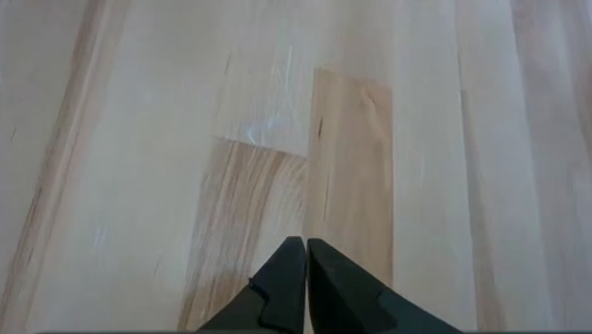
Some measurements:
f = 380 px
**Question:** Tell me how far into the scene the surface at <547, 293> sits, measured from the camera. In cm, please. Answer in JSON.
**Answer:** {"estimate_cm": 19.5}

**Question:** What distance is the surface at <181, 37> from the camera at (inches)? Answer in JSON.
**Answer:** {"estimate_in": 6.7}

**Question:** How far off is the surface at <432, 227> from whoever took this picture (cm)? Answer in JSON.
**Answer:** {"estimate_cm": 18.4}

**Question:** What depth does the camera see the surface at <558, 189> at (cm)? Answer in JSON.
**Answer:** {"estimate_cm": 22.4}

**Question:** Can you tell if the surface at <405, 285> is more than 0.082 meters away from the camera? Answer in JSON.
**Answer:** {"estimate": true}

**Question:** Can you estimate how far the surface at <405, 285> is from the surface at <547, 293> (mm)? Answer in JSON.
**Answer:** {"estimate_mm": 84}

